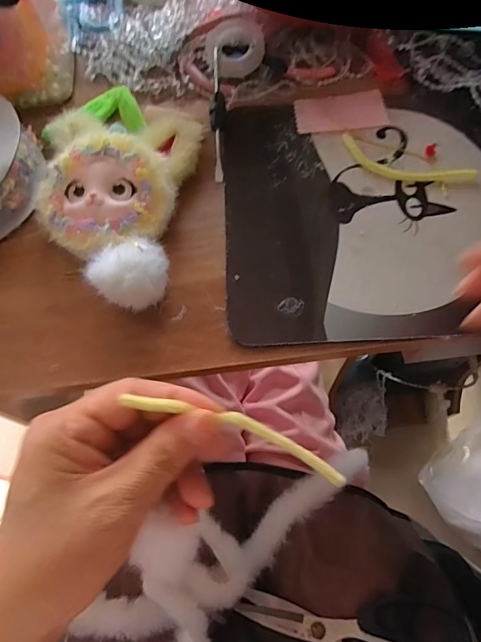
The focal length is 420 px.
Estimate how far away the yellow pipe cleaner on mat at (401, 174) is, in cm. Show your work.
Edges: (342, 143), (476, 180)
Actual size ≈ 10.3 cm
Apparent size = √((476 − 342)² + (180 − 143)²) = 139 px
Depth = focal length × actual size / apparent size = 420 × 10.3 / 139 = 31.1 cm
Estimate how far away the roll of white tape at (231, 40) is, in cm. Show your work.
Edges: (234, 18), (234, 79)
Actual size ≈ 5.2 cm
Apparent size = 79 − 18 = 61 px
Depth = focal length × actual size / apparent size = 420 × 5.2 / 61 = 35.8 cm
